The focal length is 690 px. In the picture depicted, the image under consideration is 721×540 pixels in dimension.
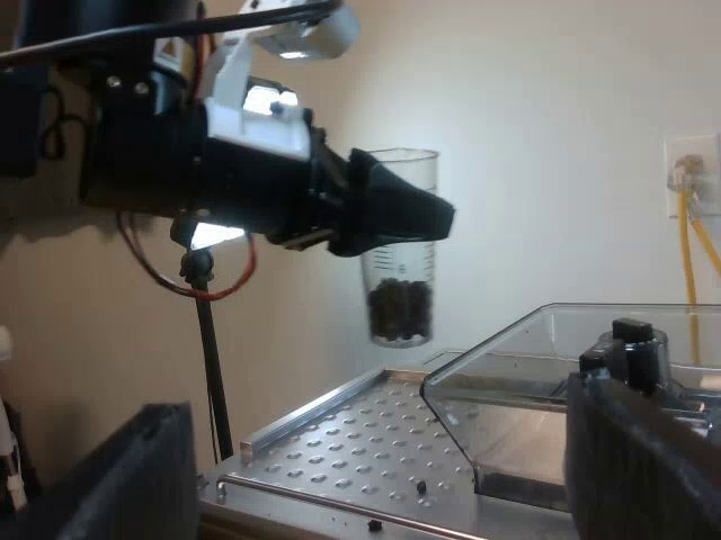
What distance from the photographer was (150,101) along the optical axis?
321 mm

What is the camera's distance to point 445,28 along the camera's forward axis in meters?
1.265

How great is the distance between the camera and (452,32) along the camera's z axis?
1.257 m

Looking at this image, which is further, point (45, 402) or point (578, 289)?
point (45, 402)

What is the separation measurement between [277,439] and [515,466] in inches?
7.00

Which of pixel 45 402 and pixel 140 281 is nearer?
pixel 140 281

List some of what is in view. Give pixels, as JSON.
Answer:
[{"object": "clear box-shaped bean hopper", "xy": [530, 371]}]

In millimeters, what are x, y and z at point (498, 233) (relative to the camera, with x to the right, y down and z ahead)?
(235, -91, 1264)

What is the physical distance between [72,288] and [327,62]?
1378 millimetres

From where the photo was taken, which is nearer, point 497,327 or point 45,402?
point 497,327

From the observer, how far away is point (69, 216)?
230.0cm

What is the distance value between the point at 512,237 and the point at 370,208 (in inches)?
36.92

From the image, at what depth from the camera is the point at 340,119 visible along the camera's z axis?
1.465 metres

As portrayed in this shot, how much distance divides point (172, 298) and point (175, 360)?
0.193m

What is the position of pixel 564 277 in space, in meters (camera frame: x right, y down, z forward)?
(0.335, -0.009, 1.189)

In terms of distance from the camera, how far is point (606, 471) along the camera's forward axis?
9.9cm

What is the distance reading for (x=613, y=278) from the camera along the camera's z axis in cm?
113.0

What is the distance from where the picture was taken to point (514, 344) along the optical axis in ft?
1.290
